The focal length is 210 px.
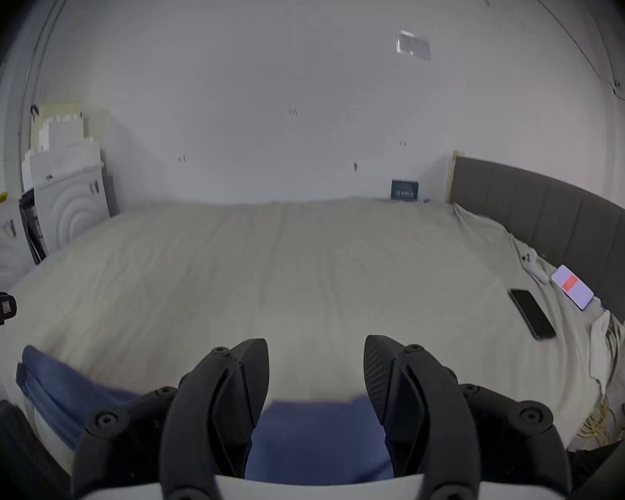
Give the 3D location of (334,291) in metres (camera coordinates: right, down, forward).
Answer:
(0.043, 0.082, 0.415)

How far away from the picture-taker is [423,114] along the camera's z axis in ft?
3.140

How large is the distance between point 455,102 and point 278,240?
132.2 centimetres

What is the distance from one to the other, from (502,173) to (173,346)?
1.200 meters

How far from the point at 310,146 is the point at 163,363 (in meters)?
1.081

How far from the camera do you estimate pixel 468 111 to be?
3.031ft

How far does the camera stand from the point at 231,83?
2.785ft

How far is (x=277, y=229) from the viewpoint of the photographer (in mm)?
704

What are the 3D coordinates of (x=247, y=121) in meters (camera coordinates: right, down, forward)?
(-0.344, -0.662, 0.952)

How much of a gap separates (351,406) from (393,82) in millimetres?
1338

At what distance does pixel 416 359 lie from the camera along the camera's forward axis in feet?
0.244

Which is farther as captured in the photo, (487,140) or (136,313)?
(487,140)

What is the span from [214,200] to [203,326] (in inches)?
38.32

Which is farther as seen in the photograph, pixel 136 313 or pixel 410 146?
pixel 410 146

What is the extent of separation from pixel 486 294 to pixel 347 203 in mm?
746

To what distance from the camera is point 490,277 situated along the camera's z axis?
42.6cm

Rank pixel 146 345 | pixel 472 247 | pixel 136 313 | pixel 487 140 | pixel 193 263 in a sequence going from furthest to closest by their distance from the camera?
pixel 487 140 → pixel 472 247 → pixel 193 263 → pixel 136 313 → pixel 146 345

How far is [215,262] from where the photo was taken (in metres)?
0.501

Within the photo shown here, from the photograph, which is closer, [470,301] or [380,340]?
[380,340]

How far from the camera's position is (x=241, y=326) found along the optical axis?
1.082ft

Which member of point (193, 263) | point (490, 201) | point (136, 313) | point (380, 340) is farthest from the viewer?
point (490, 201)

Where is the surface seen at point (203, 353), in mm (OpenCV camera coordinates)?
(-164, 155, 275)

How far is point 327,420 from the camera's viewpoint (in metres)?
0.201
